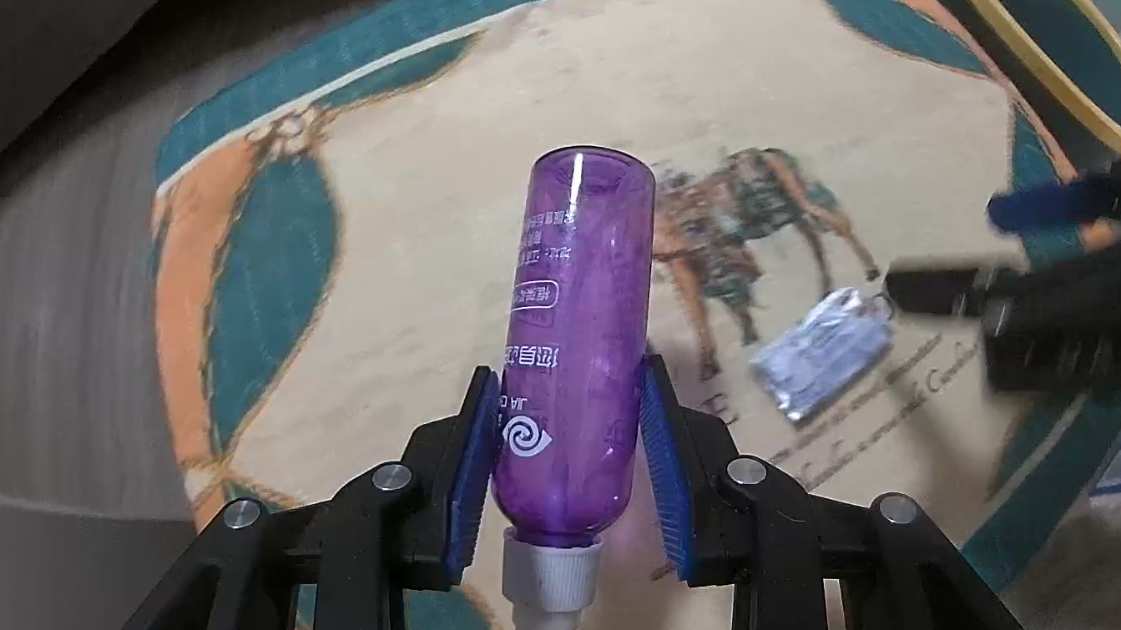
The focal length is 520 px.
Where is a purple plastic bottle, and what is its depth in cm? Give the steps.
Pixel: (579, 333)
Endpoints: (501, 405), (636, 417)
Span in pixels = √((636 − 501)² + (417 − 405)²) = 136 px
Physical span ≈ 2.9 cm
Distance = focal length × physical span ÷ span in pixels = 520 × 2.9 ÷ 136 = 11.1 cm
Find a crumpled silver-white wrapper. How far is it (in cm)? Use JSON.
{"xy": [821, 355], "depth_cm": 17.5}
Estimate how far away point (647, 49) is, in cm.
24.6
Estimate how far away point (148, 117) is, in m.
0.572
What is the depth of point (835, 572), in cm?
6.1
